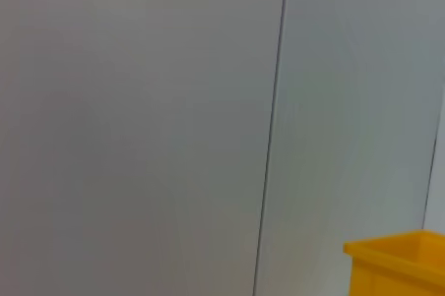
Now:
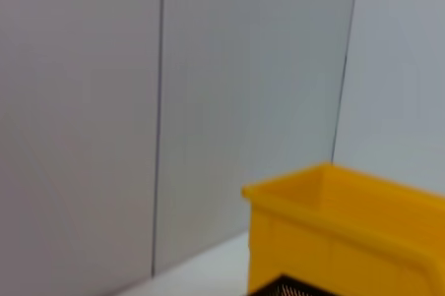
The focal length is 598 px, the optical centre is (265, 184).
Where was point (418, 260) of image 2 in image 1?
out of view
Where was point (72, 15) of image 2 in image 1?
[202, 79]
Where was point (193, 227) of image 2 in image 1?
[289, 287]
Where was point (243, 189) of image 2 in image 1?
[345, 245]
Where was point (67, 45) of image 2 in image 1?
[196, 105]
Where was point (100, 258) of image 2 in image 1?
out of view
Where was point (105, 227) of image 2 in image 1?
[213, 276]
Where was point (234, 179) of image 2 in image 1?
[329, 245]
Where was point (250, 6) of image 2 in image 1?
[349, 83]
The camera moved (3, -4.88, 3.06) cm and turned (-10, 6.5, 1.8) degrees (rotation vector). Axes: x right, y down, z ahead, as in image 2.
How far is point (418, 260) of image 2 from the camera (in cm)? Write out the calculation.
Match in image 1: out of view, so can't triangulate
Estimated depth ≈ 43.8 cm
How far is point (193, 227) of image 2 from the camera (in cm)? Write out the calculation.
Match in image 1: (289, 287)
Lens distortion: small
With the camera's turn undone = (289, 287) rotated by (10, -6.5, -1.8) degrees = (223, 182)
Disparity in y = 182 − 227 = -45 px
Pixels from centre = 182 − 184 = -2 px
Depth = (focal length × move down − pixels from centre × move ahead) ÷ disparity = (598 × (-4.88) − (-2) × 3.06) ÷ (-45) = (-2918.24 − (-6.12)) ÷ (-45) = -2912.12 ÷ (-45) = 64.7 cm
